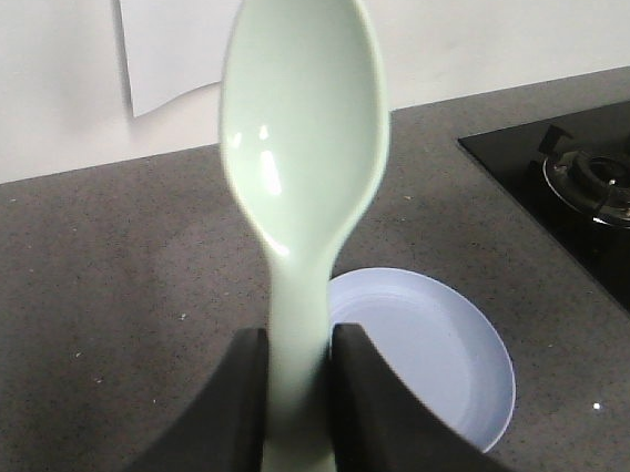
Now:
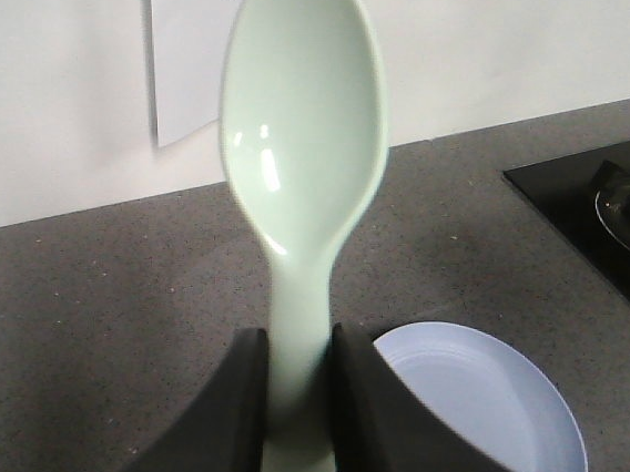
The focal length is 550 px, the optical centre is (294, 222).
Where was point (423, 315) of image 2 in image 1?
[374, 264]
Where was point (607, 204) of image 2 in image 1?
[554, 167]
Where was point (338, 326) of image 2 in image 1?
on the gripper
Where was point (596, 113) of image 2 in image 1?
[550, 87]
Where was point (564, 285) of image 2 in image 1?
[508, 238]
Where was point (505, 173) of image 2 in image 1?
[460, 140]
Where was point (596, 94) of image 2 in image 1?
[550, 69]
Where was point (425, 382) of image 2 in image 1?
[372, 321]
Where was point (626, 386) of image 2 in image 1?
[560, 325]
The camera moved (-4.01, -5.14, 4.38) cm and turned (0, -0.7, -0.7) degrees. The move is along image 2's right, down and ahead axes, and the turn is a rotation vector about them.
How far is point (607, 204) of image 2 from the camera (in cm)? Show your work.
Same point in image 1: (554, 167)
Lens distortion: small
With the camera's turn undone = (554, 167) rotated by (0, 0.7, 0.7) degrees = (563, 170)
Shift in x = 563 - 607 = -44 px
Pixels from centre = 563 - 294 = 269 px
Depth = (focal length * move right - pixels from centre * move ahead) / shift = (550 * (-4.01) - 269 * 4.38) / (-44) = (-2205.5 - 1178.22) / (-44) = -3383.72 / (-44) = 76.9 cm
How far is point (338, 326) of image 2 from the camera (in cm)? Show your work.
Same point in image 1: it moves with the camera, so can't triangulate
Depth ~ 11.9 cm
